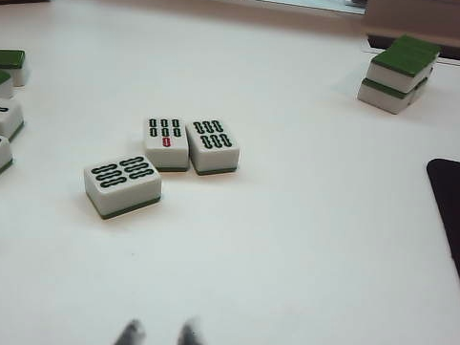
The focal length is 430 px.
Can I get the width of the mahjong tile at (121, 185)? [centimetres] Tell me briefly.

Side to side, the width of the mahjong tile at (121, 185) is about 4.9 centimetres.

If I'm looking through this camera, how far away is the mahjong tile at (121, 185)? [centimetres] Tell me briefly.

The mahjong tile at (121, 185) lies at roughly 28.8 centimetres from the camera.

